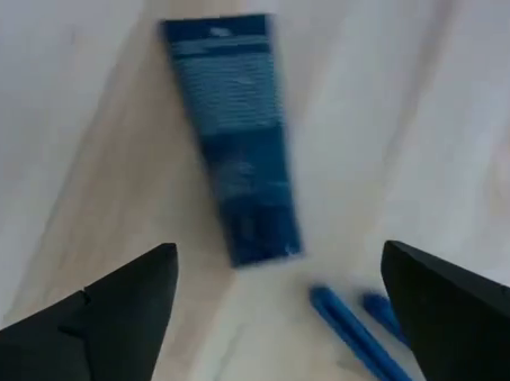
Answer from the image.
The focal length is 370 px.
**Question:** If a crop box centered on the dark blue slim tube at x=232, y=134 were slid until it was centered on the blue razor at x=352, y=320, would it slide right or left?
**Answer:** Right.

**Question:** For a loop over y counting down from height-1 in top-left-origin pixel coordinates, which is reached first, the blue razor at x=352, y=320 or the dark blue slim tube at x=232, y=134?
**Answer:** The blue razor.

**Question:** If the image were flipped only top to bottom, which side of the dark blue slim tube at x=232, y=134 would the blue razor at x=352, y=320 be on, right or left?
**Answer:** Right.

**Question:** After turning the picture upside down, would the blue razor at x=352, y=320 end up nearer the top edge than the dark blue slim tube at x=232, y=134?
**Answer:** Yes.

